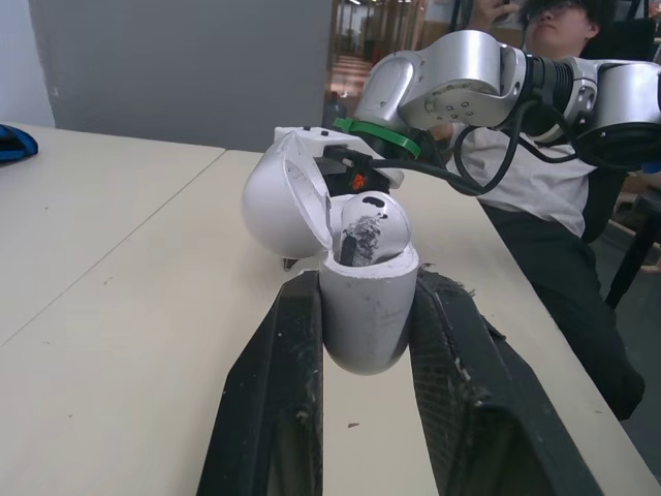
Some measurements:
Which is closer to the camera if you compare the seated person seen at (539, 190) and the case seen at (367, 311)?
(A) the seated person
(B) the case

B

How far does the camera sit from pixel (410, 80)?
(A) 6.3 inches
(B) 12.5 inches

B

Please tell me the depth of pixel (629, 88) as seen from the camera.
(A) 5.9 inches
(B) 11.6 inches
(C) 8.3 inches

B

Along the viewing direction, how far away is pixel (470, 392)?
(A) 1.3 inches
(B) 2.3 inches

B

